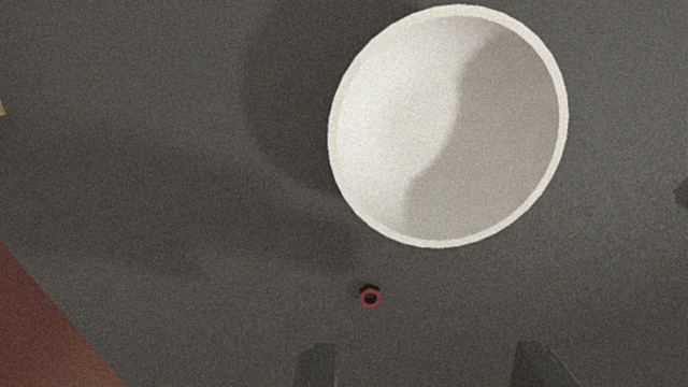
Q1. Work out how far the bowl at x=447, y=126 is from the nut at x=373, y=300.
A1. about 8.7cm

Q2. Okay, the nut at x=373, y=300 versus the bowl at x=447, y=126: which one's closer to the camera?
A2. the bowl

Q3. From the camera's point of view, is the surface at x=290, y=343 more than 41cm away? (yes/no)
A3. no

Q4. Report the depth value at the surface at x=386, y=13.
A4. about 13.2cm

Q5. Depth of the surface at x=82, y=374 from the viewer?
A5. about 48.4cm

